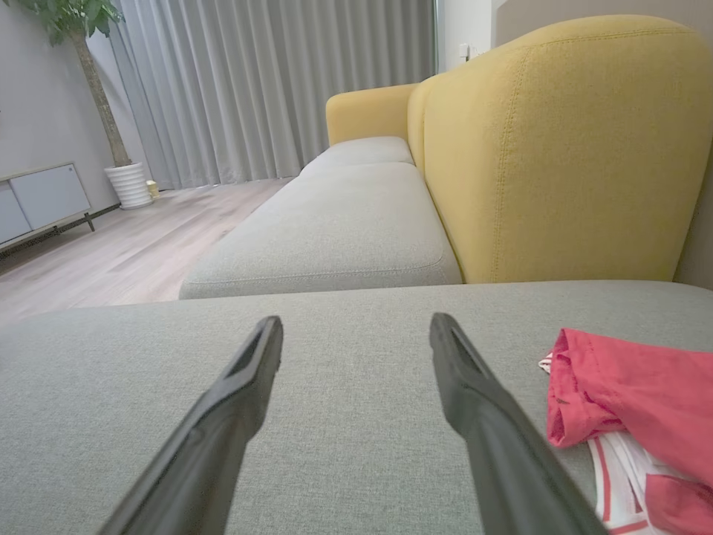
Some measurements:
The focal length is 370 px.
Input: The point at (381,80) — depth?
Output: about 355 cm
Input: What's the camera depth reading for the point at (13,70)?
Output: about 256 cm
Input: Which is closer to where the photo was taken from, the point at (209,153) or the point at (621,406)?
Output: the point at (621,406)
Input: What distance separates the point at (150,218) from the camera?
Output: about 286 cm
